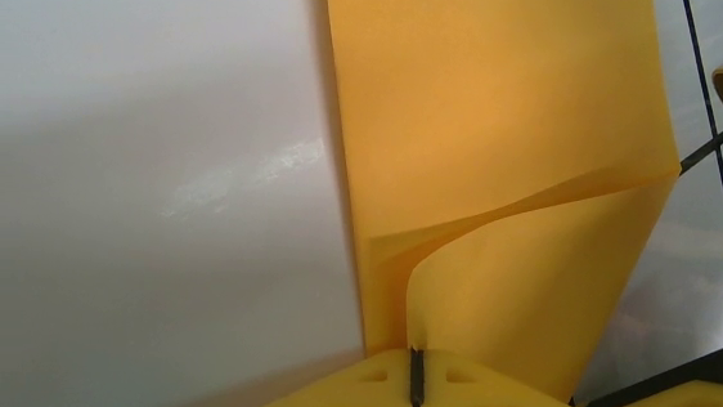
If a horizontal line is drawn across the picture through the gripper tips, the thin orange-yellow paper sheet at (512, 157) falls above it.
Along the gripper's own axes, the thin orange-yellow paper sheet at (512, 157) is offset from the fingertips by 0.8in right, 1.2in up and 1.3in forward.
